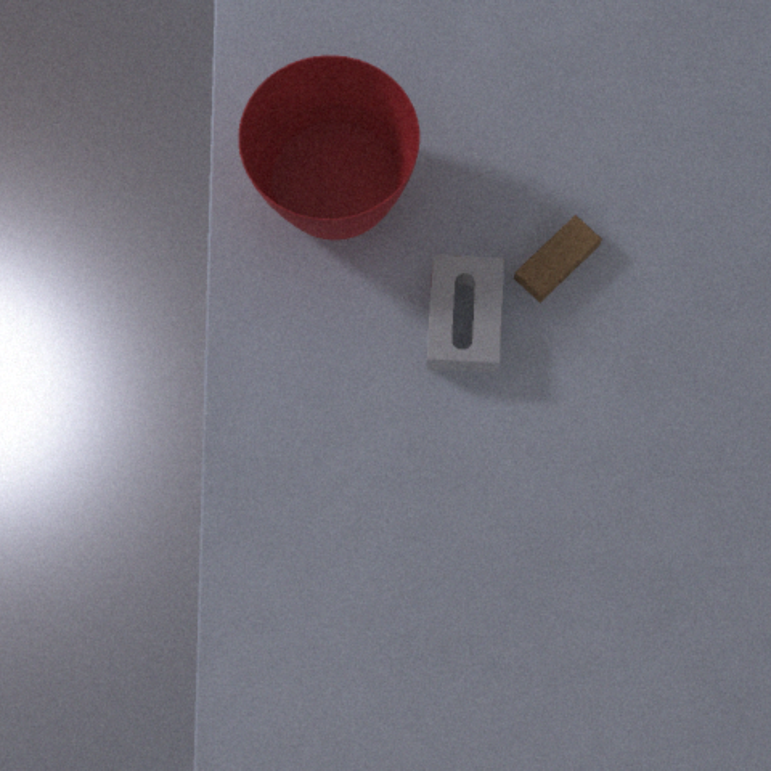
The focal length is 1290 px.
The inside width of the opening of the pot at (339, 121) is 4.4 inches.
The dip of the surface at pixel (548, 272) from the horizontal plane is 1°.
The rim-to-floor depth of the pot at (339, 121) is 2.5 inches.
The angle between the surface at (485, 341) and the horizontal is 0°.
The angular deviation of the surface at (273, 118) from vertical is 13°.
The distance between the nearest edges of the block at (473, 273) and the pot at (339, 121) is 1.6 inches.
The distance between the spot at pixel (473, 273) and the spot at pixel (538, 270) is 1.8 inches.
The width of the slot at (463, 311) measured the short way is 0.5 inches.
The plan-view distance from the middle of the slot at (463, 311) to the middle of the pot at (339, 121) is 5.1 inches.
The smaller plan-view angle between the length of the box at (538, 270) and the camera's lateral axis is 44°.
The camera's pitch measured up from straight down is 16°.
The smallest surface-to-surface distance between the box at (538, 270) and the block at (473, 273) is 0.3 inches.
